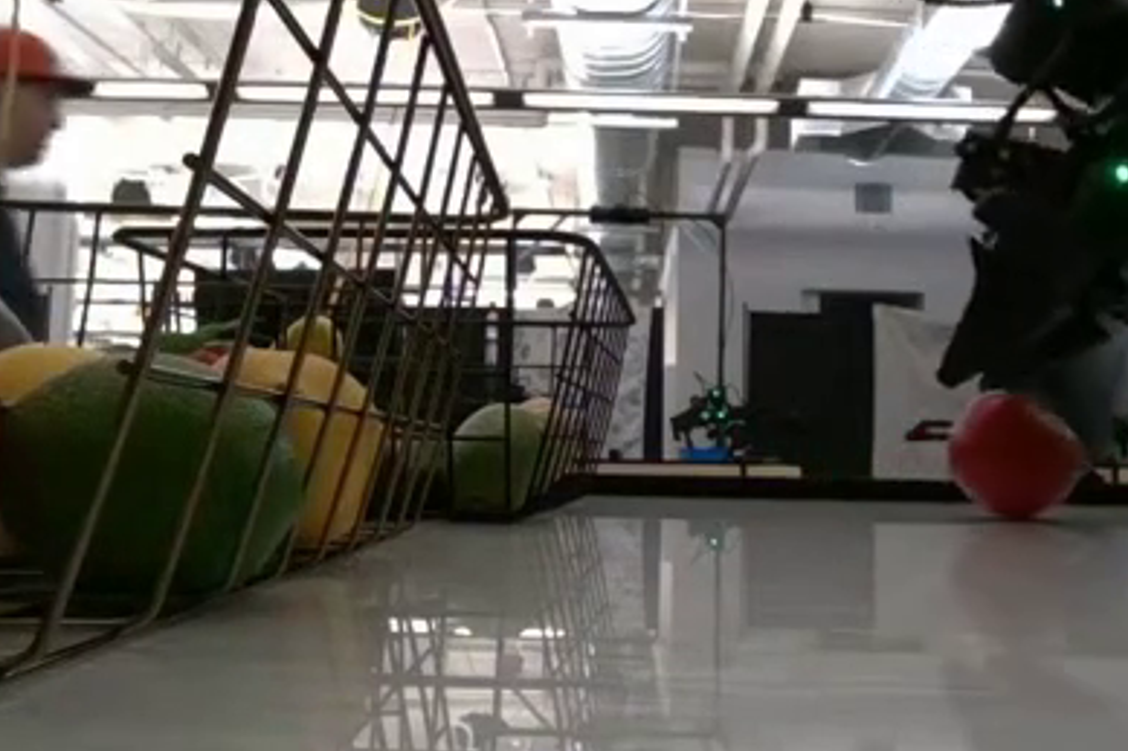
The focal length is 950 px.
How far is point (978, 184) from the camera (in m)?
0.52
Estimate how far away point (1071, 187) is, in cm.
49.0
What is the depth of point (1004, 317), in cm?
47.5
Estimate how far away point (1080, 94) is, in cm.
49.7
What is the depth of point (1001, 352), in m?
0.48
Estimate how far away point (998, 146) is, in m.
0.49
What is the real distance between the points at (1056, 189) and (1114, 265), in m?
0.05
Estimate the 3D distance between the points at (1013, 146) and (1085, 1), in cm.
8.0
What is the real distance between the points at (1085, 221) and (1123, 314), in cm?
9.3
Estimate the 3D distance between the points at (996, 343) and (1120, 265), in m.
0.07
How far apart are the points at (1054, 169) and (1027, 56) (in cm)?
6.6
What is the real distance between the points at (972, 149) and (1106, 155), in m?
0.07
